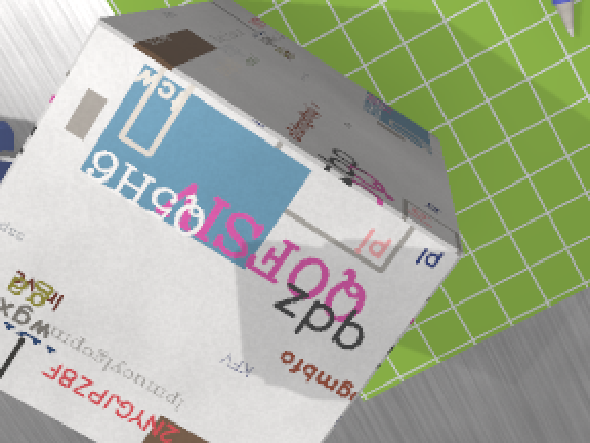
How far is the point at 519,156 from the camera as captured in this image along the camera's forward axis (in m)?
0.23

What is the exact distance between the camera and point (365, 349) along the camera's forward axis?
0.15m

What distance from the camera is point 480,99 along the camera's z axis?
0.22 m

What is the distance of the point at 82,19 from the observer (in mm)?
233

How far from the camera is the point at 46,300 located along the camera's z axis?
15.4 cm

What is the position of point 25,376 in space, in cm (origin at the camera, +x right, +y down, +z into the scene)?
(-5.4, 3.1, 16.1)

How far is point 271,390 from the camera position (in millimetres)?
154

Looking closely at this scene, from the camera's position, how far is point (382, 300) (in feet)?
0.47

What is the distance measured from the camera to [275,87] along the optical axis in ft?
0.53

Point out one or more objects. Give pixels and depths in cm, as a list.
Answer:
- box (201, 253): 14.5 cm
